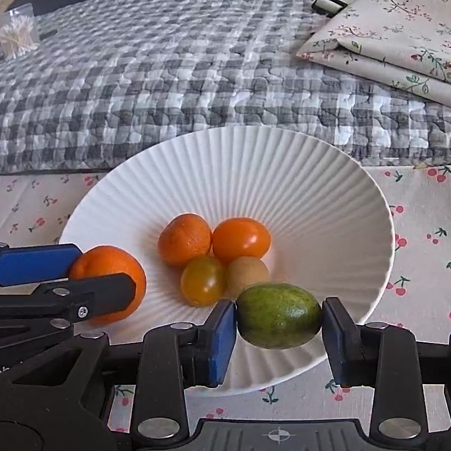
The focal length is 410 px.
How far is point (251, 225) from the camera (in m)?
0.263
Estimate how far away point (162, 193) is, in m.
0.302
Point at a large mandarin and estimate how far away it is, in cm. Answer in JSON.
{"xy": [112, 269], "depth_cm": 19.2}
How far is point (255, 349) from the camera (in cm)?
20.7
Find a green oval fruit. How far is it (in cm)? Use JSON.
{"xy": [278, 315], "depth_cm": 13.3}
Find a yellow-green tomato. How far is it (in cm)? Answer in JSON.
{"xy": [202, 280], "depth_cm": 23.9}
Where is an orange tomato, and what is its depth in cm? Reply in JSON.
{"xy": [240, 239], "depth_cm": 25.6}
